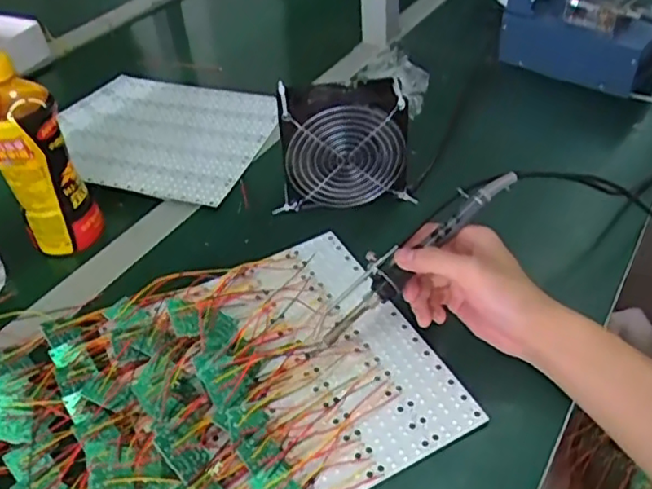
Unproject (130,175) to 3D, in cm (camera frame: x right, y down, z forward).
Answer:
(-21.5, -7.6, 69.6)

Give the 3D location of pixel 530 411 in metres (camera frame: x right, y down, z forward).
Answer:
(0.152, 0.124, 0.470)

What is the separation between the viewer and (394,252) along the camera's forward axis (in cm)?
50.0

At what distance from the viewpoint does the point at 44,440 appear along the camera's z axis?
453mm

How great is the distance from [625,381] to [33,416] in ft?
1.375

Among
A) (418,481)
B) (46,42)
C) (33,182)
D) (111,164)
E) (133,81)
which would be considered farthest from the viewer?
(46,42)

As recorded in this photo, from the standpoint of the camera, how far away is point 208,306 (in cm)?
53.2

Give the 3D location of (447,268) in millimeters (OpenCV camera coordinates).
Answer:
(90, 18, 470)

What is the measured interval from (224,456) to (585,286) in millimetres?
420

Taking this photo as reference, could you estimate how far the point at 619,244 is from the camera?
2.047ft

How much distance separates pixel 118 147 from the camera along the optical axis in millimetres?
739

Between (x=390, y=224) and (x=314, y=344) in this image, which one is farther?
(x=390, y=224)

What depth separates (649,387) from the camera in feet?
1.378

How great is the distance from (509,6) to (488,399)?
1.682 feet

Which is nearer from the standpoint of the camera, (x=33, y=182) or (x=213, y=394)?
(x=213, y=394)

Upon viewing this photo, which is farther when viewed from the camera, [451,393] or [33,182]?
[33,182]

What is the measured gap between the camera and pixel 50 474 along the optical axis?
43.7cm

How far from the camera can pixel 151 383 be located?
18.47 inches

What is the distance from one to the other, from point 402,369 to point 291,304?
0.346ft

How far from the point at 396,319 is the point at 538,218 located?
0.165 m

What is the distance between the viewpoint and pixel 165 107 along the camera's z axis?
82.5 cm

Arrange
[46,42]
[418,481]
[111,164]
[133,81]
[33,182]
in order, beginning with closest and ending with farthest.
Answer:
[418,481] < [33,182] < [111,164] < [133,81] < [46,42]

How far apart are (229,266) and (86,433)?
0.679 feet
